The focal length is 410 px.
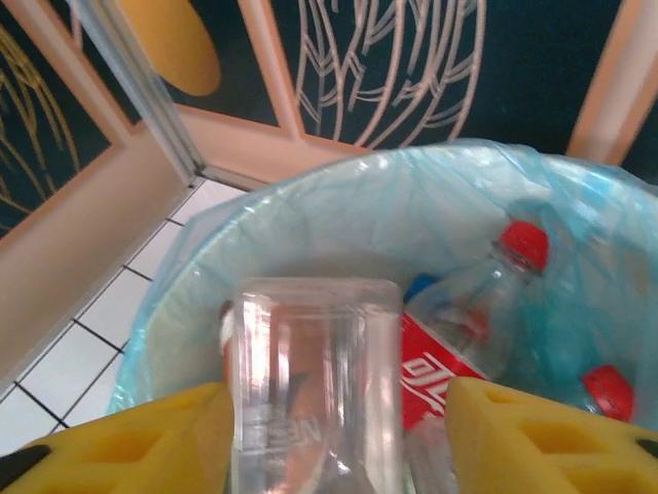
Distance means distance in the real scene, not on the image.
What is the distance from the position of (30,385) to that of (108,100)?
0.410m

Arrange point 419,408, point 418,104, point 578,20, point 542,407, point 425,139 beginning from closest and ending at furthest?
point 542,407, point 419,408, point 578,20, point 418,104, point 425,139

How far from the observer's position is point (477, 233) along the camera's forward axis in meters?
0.243

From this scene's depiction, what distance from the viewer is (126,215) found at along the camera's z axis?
685 millimetres

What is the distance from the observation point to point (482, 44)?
33.7cm

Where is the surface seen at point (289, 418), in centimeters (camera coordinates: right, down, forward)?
(-1.3, 5.4, 13.1)

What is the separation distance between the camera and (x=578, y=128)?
0.349 meters

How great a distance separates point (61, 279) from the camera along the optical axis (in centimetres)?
61.7

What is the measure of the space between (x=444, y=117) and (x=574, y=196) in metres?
0.242

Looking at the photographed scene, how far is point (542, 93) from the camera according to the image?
1.121 ft

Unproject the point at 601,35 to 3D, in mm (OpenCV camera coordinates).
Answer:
(196, -155, 289)

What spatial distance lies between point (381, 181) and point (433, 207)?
0.123 feet

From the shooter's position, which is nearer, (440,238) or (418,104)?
(440,238)

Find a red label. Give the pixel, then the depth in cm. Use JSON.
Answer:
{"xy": [432, 371], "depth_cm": 20.4}

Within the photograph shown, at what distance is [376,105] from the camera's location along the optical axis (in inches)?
17.54

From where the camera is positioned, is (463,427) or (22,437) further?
(22,437)

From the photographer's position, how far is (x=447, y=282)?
0.248m

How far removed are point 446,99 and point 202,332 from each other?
324mm
